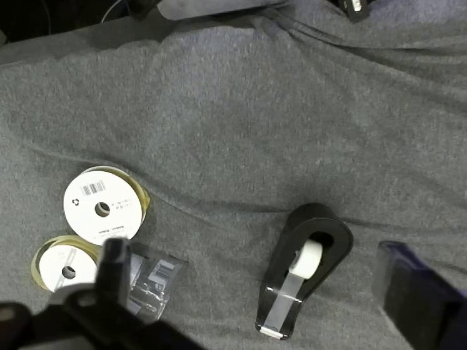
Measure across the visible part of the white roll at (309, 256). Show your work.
Actual size ≈ 4.3 cm
Endpoints: (299, 276), (317, 242)
Apparent size = √((317 − 299)² + (276 − 242)²) = 38 px
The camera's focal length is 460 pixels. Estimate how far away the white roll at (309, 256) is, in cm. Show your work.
Depth = focal length × actual size / apparent size = 460 × 4.3 / 38 = 52.1 cm
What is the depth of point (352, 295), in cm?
57.5
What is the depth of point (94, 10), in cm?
110.2
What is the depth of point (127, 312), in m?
0.111
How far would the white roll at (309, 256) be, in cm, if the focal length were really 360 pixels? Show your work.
Depth = focal length × actual size / apparent size = 360 × 4.3 / 38 = 40.7 cm
